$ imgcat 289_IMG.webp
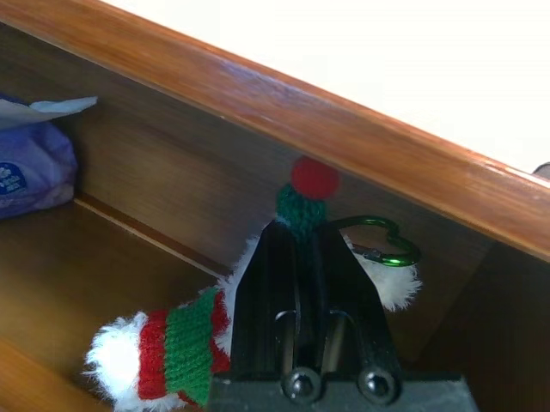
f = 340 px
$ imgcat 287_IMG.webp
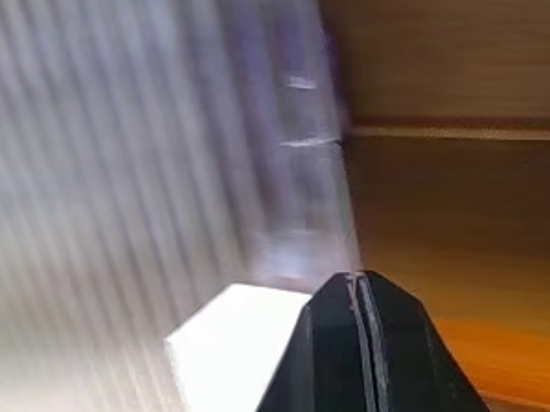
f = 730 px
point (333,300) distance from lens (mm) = 93
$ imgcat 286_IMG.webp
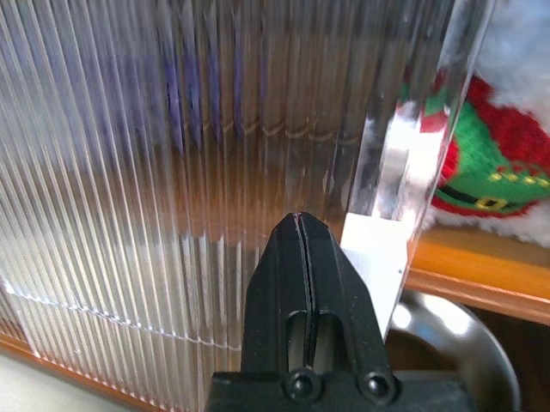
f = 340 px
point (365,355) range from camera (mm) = 65
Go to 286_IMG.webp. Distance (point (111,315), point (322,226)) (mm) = 192
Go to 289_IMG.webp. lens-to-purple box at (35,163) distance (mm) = 254
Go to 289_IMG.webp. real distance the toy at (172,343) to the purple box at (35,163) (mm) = 212
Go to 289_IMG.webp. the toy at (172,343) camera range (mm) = 120
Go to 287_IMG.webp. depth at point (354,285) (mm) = 96
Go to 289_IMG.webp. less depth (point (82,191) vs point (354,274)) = point (354,274)
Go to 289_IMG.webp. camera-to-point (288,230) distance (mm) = 90
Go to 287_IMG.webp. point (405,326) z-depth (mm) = 86
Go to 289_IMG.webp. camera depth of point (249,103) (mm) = 71
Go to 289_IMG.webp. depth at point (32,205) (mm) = 263
